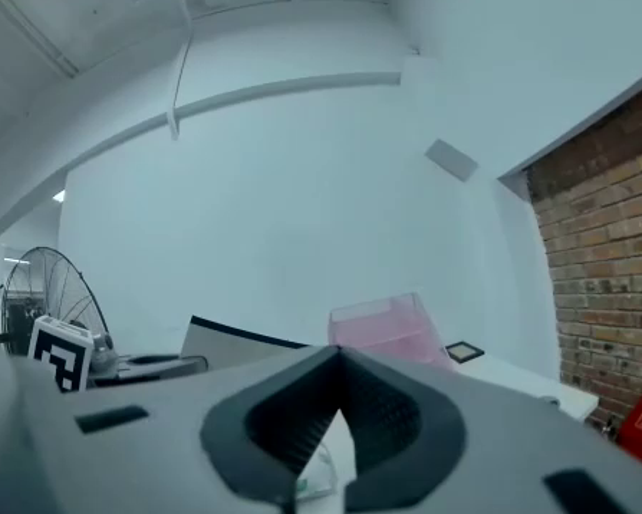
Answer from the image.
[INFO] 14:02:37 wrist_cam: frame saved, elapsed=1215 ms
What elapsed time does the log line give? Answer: 1215 ms
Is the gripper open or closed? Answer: The gripper looks closed or nearly closed, with its finger tips meeting.
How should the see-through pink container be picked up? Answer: Gently, by an edge, without squeezing hard.
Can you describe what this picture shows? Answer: A wide-angle view over a gripper shows a white-walled room with a see-through pink container on a table, a spoked wheel and a black-and-white marker on the left, and a brick wall on the right.
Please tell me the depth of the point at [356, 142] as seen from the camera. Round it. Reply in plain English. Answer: 0.88m from the camera.
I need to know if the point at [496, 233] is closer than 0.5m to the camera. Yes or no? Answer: No.
